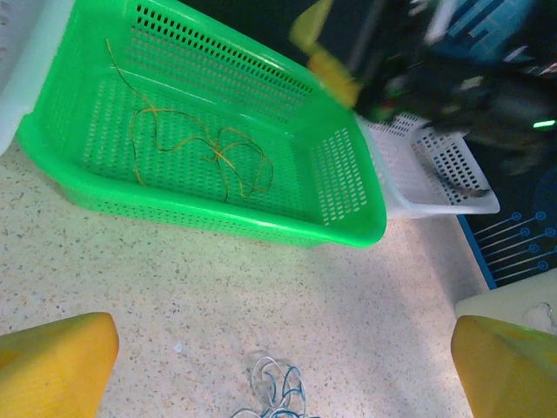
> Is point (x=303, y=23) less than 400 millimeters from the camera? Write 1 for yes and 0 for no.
1
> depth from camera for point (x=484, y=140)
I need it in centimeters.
25.7 centimeters
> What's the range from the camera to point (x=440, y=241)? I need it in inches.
26.0 inches
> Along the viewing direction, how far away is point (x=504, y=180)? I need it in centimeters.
74.6 centimeters
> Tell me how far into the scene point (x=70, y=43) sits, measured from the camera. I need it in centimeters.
28.7 centimeters
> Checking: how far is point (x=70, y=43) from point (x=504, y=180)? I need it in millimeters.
825 millimeters
